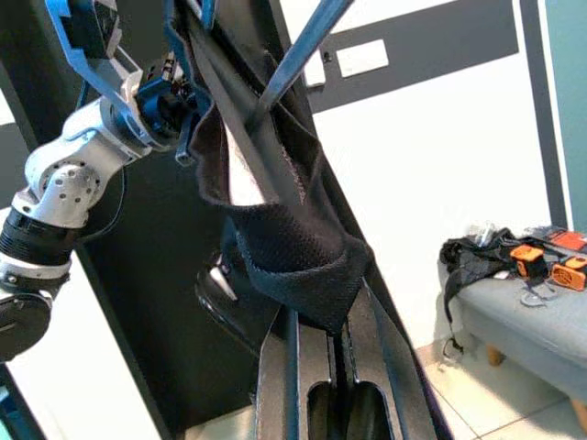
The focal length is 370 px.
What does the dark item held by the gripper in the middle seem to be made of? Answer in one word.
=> Fabric
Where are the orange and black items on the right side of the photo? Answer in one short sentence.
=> They are on top of the grey padded seat.
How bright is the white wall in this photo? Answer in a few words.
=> Very bright, nearly overexposed
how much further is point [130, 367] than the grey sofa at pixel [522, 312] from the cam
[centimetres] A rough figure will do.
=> about 20 cm
